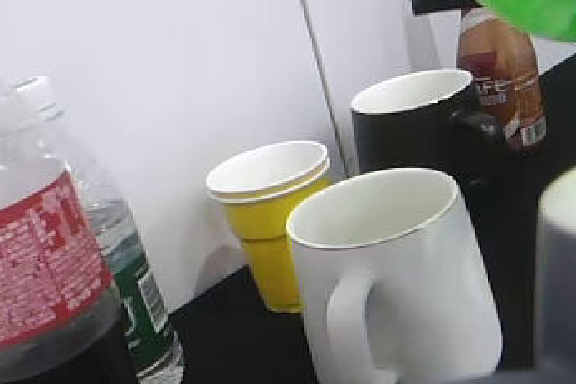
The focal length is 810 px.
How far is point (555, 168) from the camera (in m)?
0.554
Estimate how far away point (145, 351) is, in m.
0.399
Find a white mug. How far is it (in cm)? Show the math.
Pixel: (399, 313)
Opposite edges: (303, 305), (480, 260)
Span in the image = √((480 - 303)² + (305 - 260)²) = 183 px
Real span ≈ 8.2 cm
Distance = focal length × real span / span in the image = 810 × 8.2 / 183 = 36.3 cm
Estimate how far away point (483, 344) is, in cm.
36.2
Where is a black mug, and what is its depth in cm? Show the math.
Pixel: (420, 118)
Opposite edges: (356, 138), (496, 122)
Span in the image = √((496 - 356)² + (138 - 122)²) = 141 px
Real span ≈ 9.1 cm
Distance = focal length × real span / span in the image = 810 × 9.1 / 141 = 52.3 cm
